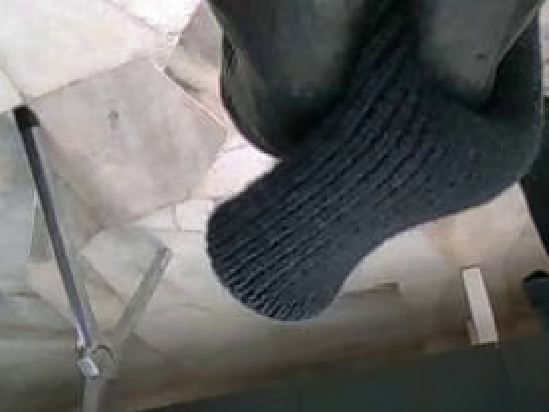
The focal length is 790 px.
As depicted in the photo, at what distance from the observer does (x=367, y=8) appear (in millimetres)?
75

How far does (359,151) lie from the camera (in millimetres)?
73

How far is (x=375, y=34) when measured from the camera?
2.83 inches

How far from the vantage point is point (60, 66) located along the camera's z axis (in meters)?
1.058

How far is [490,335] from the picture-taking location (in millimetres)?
1483

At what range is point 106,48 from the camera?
1.041 metres

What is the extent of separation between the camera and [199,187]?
1290mm

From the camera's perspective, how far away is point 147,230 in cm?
137.3

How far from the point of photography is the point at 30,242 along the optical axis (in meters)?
1.386
